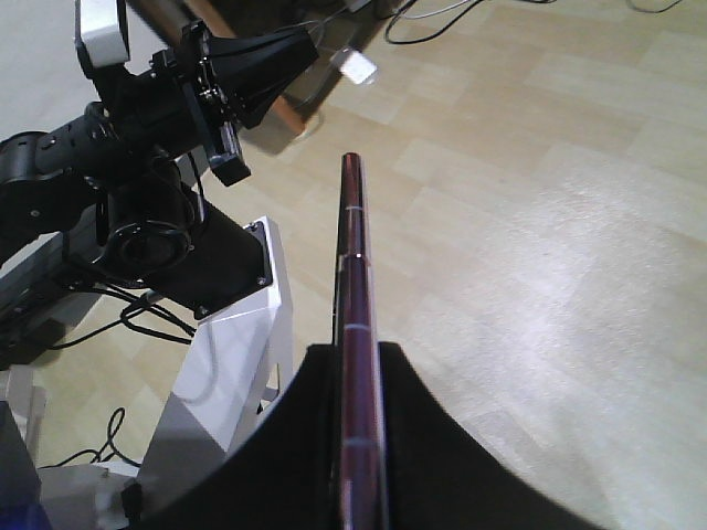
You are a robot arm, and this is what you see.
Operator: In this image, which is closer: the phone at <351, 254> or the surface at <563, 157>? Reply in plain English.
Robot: The phone at <351, 254> is nearer.
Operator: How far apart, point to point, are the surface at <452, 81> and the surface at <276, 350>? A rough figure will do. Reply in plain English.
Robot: Best guess: 4 feet.
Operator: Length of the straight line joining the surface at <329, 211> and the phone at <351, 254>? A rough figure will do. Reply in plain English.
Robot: It's about 5 feet.
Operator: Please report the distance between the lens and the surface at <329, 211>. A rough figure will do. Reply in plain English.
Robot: About 5 feet.
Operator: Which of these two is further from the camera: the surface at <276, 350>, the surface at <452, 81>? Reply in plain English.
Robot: The surface at <452, 81> is further away.
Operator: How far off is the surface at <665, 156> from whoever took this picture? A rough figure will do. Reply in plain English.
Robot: Around 4 feet.
